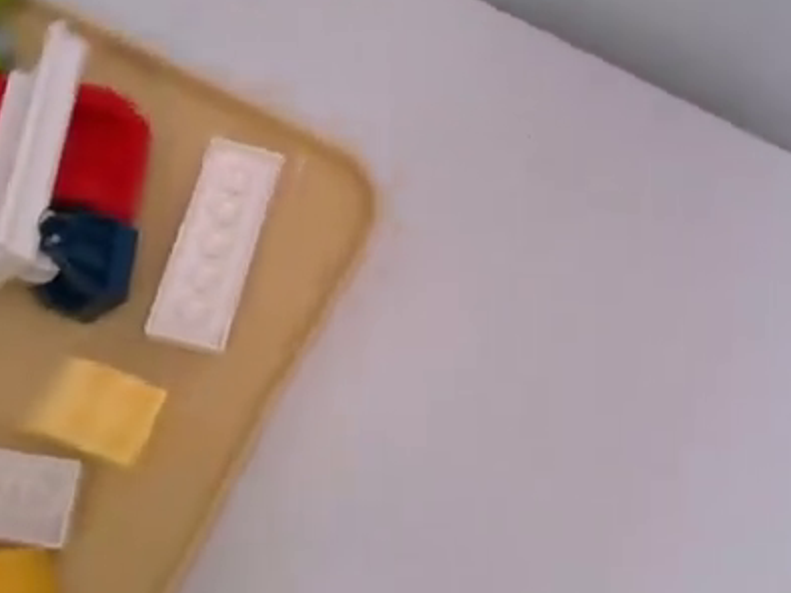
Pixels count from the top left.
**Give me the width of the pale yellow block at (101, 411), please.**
I'd put it at 4.2 cm.

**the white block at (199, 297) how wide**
About 3.2 cm across.

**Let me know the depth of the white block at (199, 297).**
I'd say 31.8 cm.

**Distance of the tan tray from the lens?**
It's 29.6 cm away.

